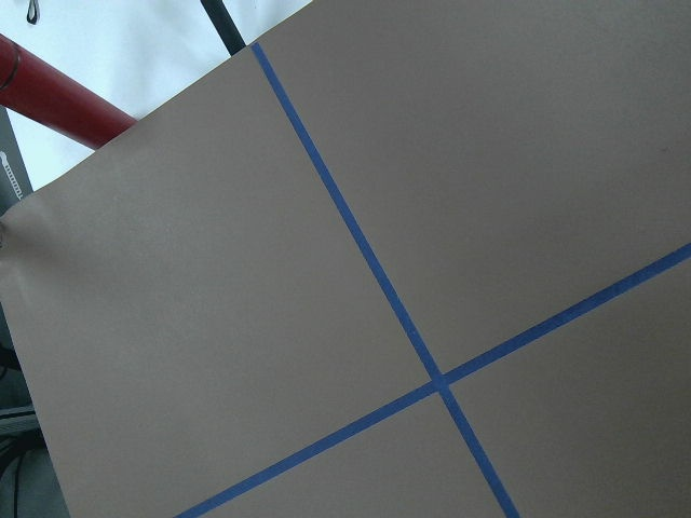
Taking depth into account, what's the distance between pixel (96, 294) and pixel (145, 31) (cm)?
38.5

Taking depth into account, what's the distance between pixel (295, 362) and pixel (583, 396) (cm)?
24.9

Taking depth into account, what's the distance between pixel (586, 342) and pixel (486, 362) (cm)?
8.1

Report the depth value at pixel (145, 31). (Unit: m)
0.694

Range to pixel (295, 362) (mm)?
472

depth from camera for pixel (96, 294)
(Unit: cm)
54.3

